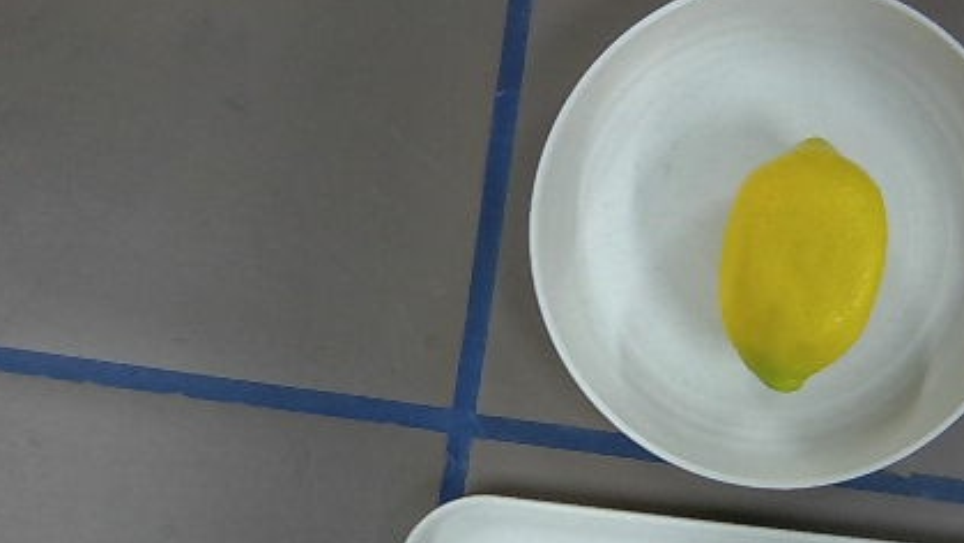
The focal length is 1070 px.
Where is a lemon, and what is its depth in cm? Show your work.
Pixel: (808, 217)
Endpoints: (786, 388), (819, 138)
Size in the image = sqrt((819 - 786)**2 + (388 - 138)**2) = 252 px
Actual size ~ 9.5 cm
Distance from the camera = focal length * actual size / size in the image = 1070 * 9.5 / 252 = 40.3 cm
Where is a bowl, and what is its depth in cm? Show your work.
Pixel: (758, 65)
Endpoints: (605, 52), (962, 410)
Size in the image = sqrt((962 - 605)**2 + (410 - 52)**2) = 506 px
Actual size ~ 19.9 cm
Distance from the camera = focal length * actual size / size in the image = 1070 * 19.9 / 506 = 42.1 cm
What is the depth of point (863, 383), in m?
0.440
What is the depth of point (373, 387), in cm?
43.8
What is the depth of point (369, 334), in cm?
43.8
